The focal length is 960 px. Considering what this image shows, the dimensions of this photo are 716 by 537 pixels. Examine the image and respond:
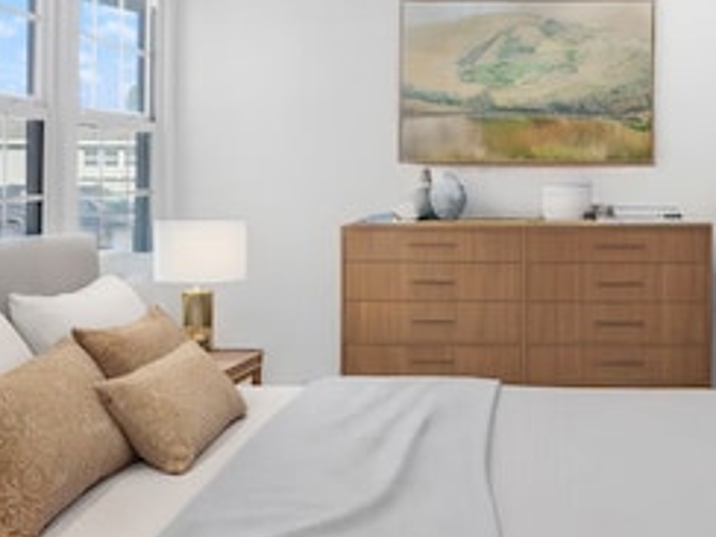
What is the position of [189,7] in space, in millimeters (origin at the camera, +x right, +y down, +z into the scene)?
(-797, -1273, 4790)

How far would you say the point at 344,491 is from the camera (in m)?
2.17

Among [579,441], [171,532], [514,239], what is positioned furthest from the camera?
[514,239]

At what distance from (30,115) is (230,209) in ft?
4.49

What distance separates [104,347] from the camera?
2.72m

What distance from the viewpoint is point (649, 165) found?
4.48 metres

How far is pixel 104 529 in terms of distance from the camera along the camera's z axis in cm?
213

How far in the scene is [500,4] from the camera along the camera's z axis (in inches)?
178

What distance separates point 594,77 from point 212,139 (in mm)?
1870

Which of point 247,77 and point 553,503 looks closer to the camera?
point 553,503

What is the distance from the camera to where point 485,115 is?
4585mm

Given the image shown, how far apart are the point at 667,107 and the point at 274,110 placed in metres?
1.91

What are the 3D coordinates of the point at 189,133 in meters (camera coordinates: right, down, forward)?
(-0.79, -0.66, 4.85)

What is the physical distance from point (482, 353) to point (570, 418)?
58.4 inches

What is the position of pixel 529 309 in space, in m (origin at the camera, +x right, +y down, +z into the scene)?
(0.76, 0.18, 4.22)

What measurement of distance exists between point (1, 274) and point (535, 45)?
8.58 ft

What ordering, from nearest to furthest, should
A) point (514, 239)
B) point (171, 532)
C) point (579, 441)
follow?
point (171, 532)
point (579, 441)
point (514, 239)

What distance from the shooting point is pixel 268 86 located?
187 inches

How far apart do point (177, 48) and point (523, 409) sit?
2751mm

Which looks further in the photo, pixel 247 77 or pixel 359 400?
pixel 247 77

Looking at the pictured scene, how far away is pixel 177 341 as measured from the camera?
2993mm

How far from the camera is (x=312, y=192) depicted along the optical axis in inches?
188

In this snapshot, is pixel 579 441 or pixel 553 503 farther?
pixel 579 441
